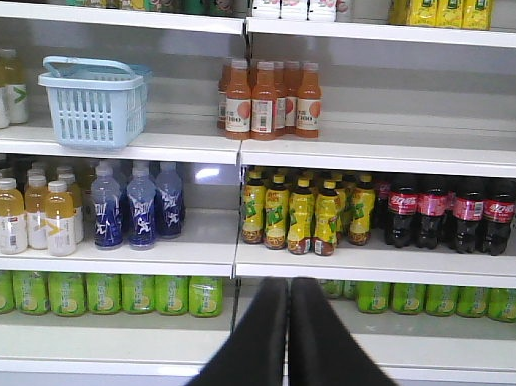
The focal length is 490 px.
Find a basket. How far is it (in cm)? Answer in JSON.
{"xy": [97, 96], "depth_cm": 105.4}
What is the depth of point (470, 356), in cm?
137.4
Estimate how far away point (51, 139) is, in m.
1.16
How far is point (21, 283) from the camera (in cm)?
138.2
